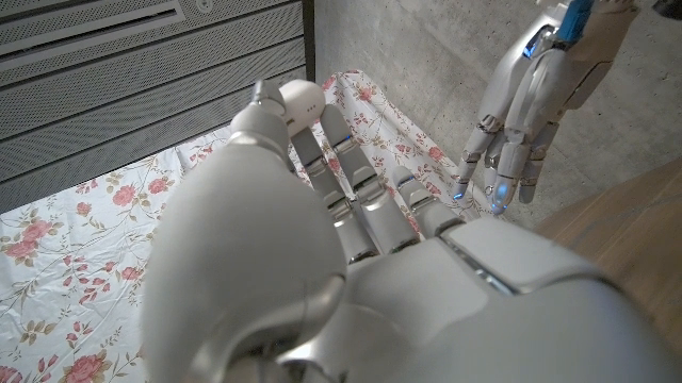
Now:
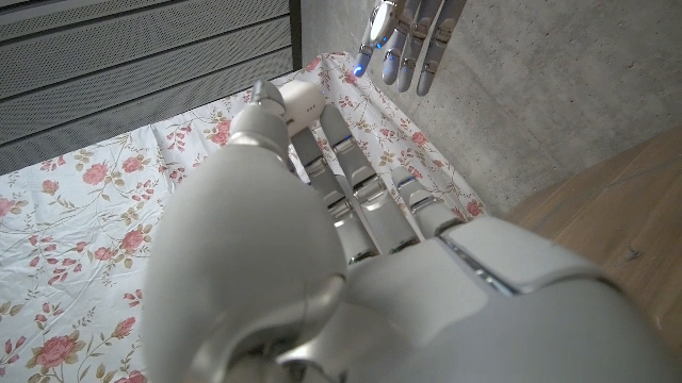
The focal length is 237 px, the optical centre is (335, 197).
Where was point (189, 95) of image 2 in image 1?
[208, 116]
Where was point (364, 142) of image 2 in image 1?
[380, 158]
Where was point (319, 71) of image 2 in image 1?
[333, 90]
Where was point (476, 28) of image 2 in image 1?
[493, 43]
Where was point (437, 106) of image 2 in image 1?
[453, 121]
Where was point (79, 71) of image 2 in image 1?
[110, 98]
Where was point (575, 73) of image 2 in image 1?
[602, 86]
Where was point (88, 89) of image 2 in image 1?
[118, 114]
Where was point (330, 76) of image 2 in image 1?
[345, 94]
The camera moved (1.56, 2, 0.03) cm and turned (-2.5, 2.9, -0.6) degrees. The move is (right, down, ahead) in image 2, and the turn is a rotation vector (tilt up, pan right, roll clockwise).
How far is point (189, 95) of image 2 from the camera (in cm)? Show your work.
Match in image 1: (208, 116)
Lens distortion: small, but non-square pixels can throw off triangulation
Estimated depth ≈ 151.2 cm
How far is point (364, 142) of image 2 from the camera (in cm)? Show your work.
Match in image 1: (380, 158)
Lens distortion: small
Corrected for the turn = (380, 158) rotated by (2.5, -2.9, 0.6) degrees = (368, 148)
Parallax in y = 148 − 142 = 6 px, too small to triangulate
Estimated depth ≈ 90.2 cm
